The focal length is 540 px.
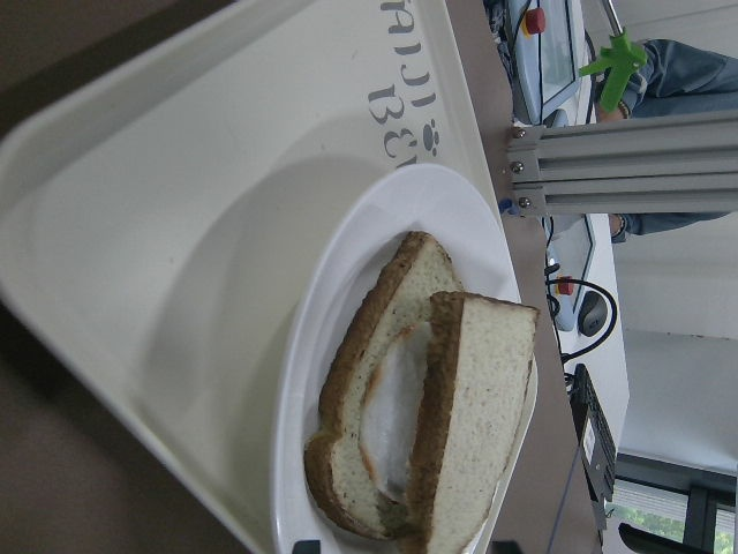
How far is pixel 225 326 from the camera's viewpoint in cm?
19.6

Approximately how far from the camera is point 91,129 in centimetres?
15.0

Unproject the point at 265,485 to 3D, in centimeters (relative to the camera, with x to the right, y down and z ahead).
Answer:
(-4.2, 8.3, 21.7)

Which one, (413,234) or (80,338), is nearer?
(80,338)

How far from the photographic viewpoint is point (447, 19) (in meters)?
0.300

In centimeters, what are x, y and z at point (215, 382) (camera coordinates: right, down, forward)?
(-5.6, 3.7, 19.3)

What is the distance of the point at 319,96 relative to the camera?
0.232 m

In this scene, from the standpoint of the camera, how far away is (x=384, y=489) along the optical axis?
249 millimetres

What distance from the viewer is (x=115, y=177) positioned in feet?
0.521

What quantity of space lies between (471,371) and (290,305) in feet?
0.303

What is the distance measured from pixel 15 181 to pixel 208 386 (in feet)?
0.298

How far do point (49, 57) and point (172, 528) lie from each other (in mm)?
151

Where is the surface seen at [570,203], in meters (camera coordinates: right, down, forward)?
(0.153, -0.058, 0.410)

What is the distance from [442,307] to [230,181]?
0.114 meters

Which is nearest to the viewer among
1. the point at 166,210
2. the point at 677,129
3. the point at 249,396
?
the point at 166,210

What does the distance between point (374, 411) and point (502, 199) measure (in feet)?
0.731

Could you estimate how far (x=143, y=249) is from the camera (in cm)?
16.7

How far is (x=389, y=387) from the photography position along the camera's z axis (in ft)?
0.812

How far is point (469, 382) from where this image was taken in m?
0.254

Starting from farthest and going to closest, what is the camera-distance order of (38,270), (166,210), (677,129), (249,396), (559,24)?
(559,24) > (677,129) > (249,396) > (166,210) > (38,270)

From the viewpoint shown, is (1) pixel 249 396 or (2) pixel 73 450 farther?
(1) pixel 249 396

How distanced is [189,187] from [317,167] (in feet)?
0.221
